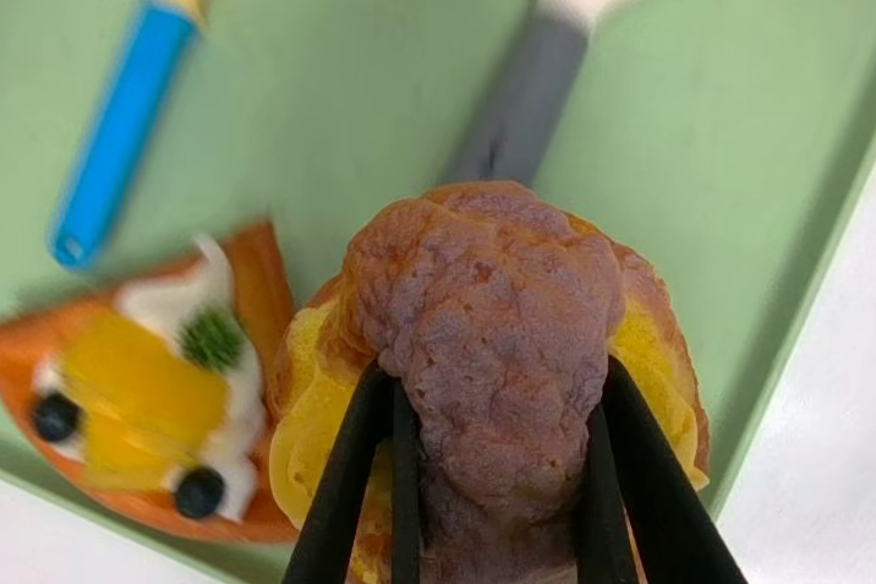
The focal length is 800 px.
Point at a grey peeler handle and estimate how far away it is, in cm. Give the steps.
Pixel: (504, 145)
Opposite edges: (490, 91), (555, 126)
Size in the image = √((555 − 490)² + (126 − 91)²) = 74 px
Real size ≈ 2.0 cm
Depth = focal length × real size / size in the image = 800 × 2.0 / 74 = 21.6 cm
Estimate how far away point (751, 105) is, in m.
0.211
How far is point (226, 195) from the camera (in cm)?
23.1
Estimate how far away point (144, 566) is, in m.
0.235
